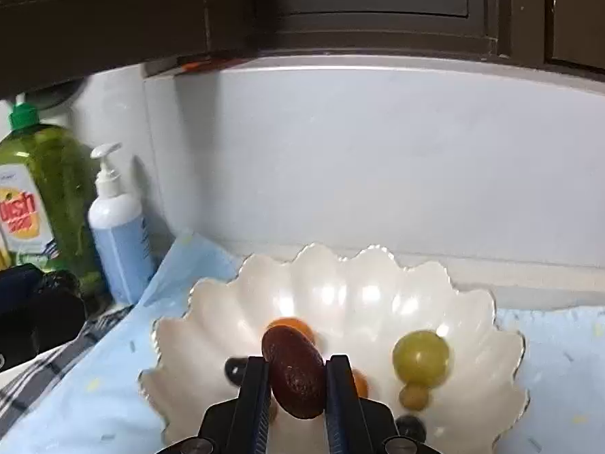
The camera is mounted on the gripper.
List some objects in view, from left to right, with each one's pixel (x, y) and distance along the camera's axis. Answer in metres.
- black round fruit: [235, 369]; 0.336 m
- black round fruit: [407, 425]; 0.269 m
- green grape: [420, 357]; 0.311 m

